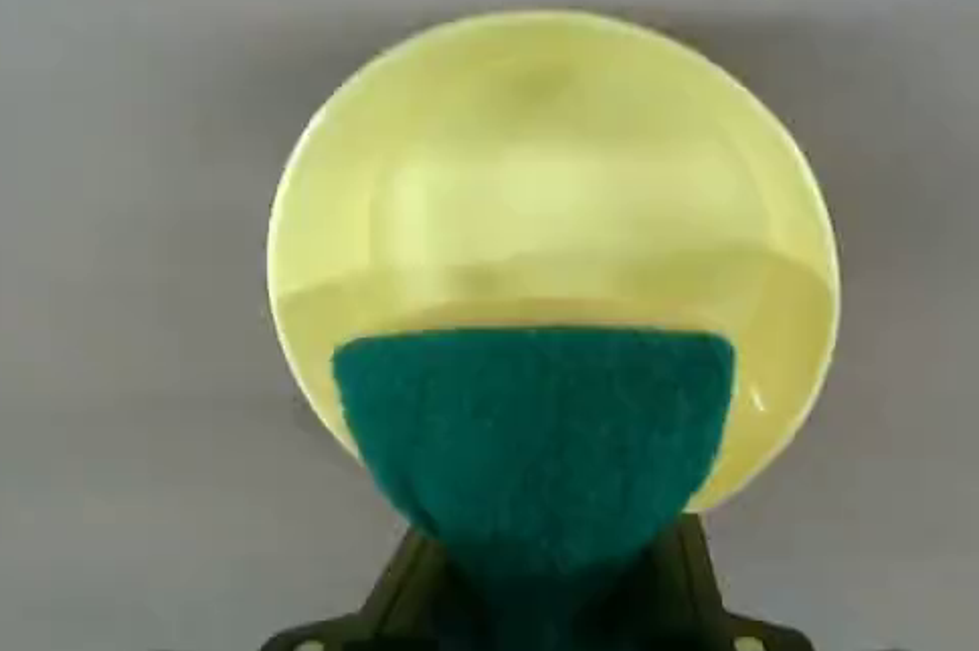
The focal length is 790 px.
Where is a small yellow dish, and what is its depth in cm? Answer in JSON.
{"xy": [557, 199], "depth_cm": 19.5}
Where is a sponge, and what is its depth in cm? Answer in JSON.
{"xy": [532, 459], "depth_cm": 11.6}
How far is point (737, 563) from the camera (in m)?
0.24
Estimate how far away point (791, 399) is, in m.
0.17
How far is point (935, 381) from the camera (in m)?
0.21
